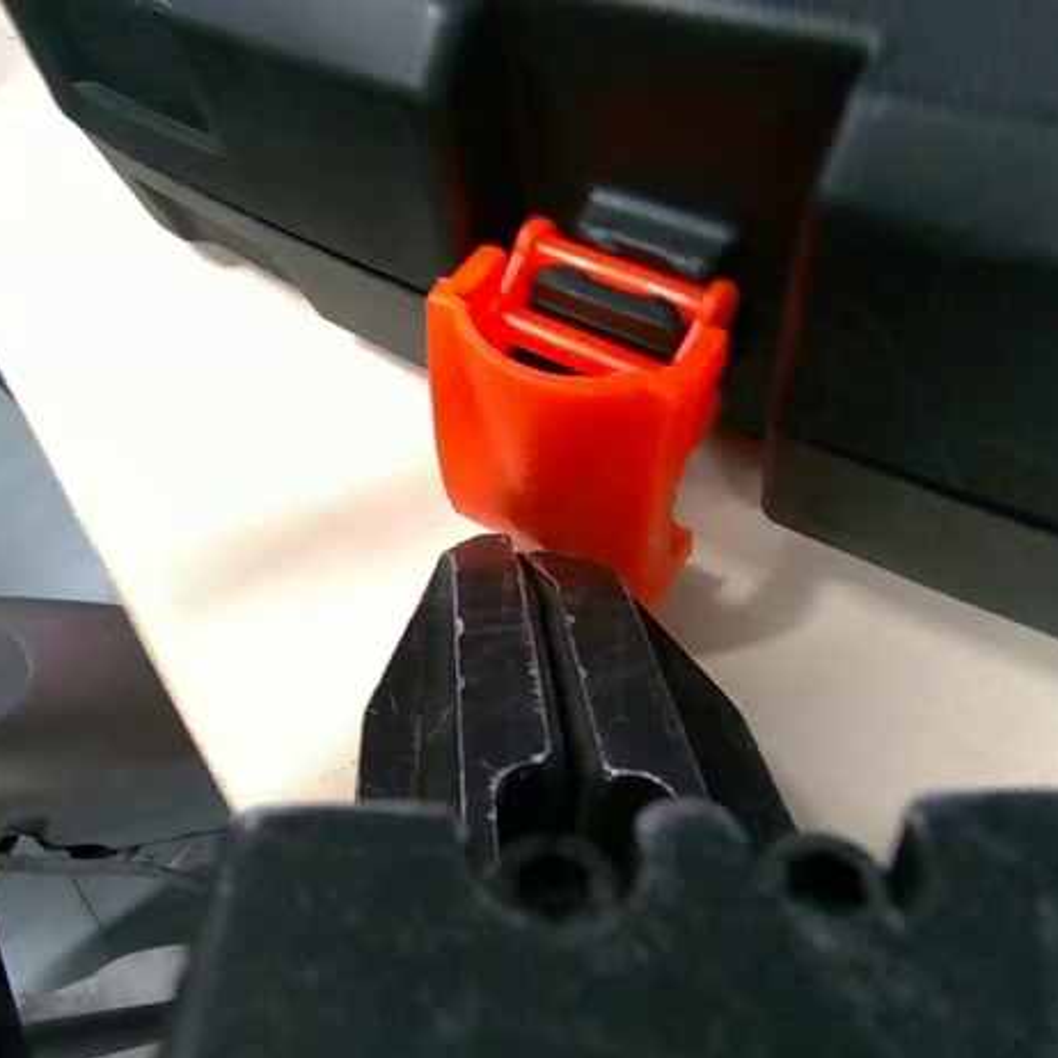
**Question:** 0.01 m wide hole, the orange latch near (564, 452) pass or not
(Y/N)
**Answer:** N

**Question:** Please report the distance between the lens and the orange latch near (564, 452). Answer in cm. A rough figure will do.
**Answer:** In this image, the depth of the orange latch near (564, 452) is roughly 10 cm.

